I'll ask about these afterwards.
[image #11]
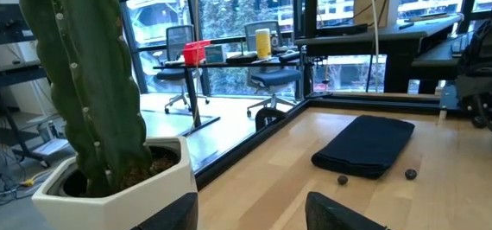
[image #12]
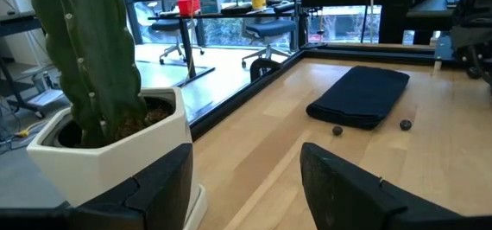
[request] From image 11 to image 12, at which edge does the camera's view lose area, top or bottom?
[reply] Top.
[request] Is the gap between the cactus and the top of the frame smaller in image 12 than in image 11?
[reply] Yes.
